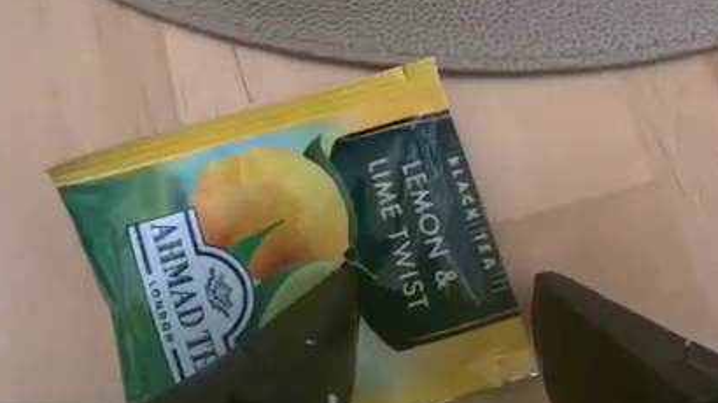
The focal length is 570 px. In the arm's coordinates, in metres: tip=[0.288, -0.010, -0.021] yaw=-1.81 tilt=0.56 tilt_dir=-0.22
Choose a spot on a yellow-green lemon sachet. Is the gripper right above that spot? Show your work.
Yellow-green lemon sachet: pixel (307, 267)
Where the gripper would land: (453, 295)
Gap right in the picture: about -0.027 m
Gap up in the picture: about 0.004 m
Picture right, in the arm's axes = (cos(yaw), sin(yaw)) = (cos(-1.81), sin(-1.81)) = (-0.237, -0.972)
Picture up, in the arm's axes = (-sin(yaw), cos(yaw)) = (0.972, -0.237)
Move = gap right * picture right + gap up * picture up = -0.027 * (-0.237, -0.972) + 0.004 * (0.972, -0.237) = (0.010, 0.025) m
New position = tip + move = (0.288, -0.010) + (0.010, 0.025) = (0.298, 0.015) m
Length of the move = sqrt(0.010^2 + 0.025^2) = 0.027 m
Lined up (within 0.02 m)? 0.027 >= 0.02, so no
